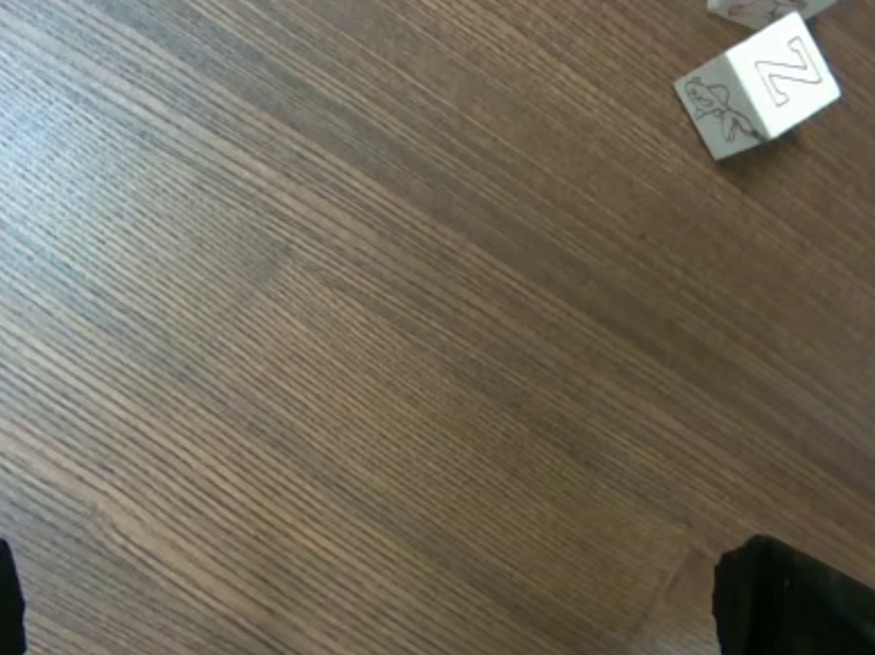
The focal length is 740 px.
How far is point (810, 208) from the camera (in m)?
0.26
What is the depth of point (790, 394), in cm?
25.5
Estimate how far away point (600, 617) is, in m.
0.24
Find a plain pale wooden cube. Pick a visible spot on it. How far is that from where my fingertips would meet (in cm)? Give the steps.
Where the fingertips would meet: pixel (375, 577), depth: about 9.5 cm
Plain pale wooden cube: pixel (765, 86), depth: about 22.4 cm
Forward = object depth - fingertip depth = 22.4 - 9.5 = 12.9 cm
Right of the fingertips: about 11.8 cm
Down from the fingertips: about -10.5 cm
Total distance = sqrt(forward^2 + right^2 + down^2) = sqrt(12.9^2 + 11.8^2 + (-10.5)^2) = 20.4 cm
